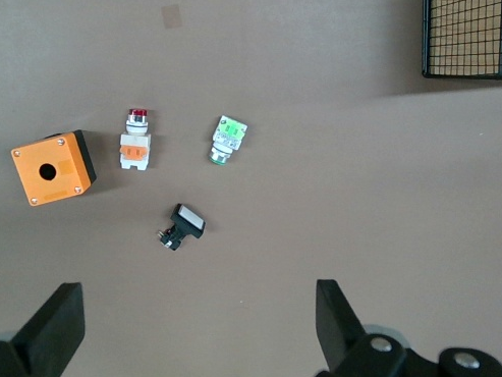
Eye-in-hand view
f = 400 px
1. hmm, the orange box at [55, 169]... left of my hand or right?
Left.
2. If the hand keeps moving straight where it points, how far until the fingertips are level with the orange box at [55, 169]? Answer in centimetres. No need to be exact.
34 cm.
